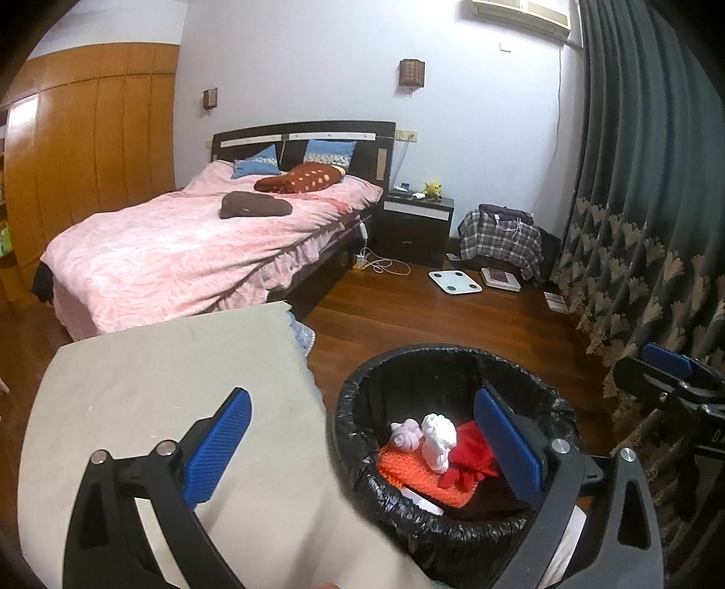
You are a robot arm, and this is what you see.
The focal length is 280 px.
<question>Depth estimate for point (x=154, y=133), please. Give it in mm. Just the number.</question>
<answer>2088</answer>
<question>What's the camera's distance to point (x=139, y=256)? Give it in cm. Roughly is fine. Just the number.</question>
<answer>61</answer>
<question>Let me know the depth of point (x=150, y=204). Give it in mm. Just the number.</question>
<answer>1414</answer>
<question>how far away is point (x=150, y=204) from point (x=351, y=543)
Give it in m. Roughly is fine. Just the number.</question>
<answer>2.14</answer>
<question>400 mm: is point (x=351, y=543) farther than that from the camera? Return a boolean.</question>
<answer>False</answer>
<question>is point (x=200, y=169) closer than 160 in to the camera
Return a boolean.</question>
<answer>True</answer>
